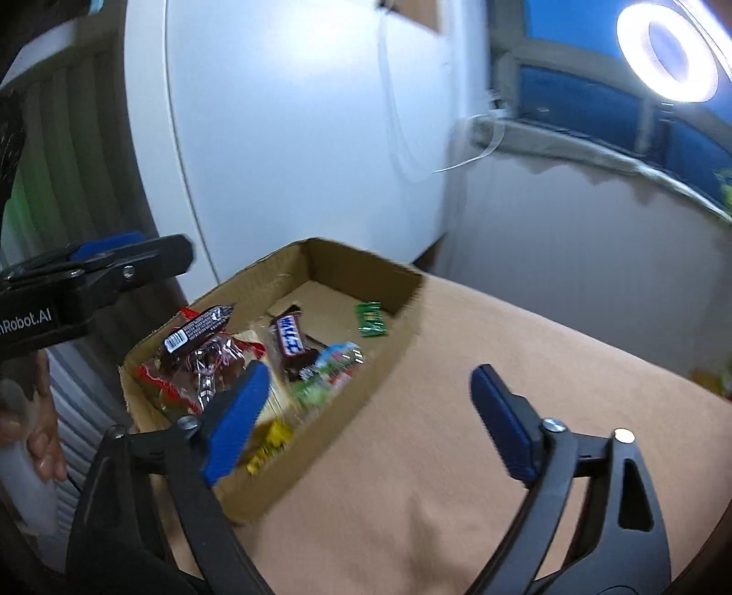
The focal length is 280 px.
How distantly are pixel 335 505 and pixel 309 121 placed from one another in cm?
36.6

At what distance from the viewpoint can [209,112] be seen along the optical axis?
182 mm

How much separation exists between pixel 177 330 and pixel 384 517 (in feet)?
0.62

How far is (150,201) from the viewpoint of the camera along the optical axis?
0.549 feet

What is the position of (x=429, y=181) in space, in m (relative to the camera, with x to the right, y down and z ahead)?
(0.136, -0.237, 0.574)

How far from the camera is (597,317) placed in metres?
0.57

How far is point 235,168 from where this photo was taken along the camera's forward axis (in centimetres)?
23.0

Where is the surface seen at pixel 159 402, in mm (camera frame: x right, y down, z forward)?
(-189, 103, 190)

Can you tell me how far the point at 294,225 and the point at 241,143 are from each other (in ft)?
0.40

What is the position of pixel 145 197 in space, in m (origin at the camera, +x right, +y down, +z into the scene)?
(-0.176, -0.073, 0.164)

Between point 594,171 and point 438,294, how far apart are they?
0.51 metres

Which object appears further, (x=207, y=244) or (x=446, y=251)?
(x=446, y=251)

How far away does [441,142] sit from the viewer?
0.56 metres

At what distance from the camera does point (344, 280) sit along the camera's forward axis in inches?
12.64

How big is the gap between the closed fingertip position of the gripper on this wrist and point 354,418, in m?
0.10

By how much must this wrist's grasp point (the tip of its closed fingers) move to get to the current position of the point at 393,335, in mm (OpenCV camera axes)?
(18, -3, 74)

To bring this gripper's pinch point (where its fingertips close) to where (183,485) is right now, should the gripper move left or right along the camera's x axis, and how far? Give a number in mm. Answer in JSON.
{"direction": "left", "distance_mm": 44}

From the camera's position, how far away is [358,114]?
1.097 feet

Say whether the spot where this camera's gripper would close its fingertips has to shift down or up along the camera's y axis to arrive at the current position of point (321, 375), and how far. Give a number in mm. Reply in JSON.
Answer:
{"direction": "down", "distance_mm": 32}

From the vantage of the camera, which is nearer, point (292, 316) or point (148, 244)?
point (148, 244)

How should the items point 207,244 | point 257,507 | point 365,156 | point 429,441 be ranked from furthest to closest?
point 365,156, point 207,244, point 429,441, point 257,507

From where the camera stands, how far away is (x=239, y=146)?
224mm

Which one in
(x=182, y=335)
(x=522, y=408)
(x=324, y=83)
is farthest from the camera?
(x=324, y=83)

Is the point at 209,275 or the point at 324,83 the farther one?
the point at 324,83

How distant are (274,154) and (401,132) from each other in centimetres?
26.4

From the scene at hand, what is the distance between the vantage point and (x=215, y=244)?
242 millimetres

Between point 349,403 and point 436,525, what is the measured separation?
0.351 feet
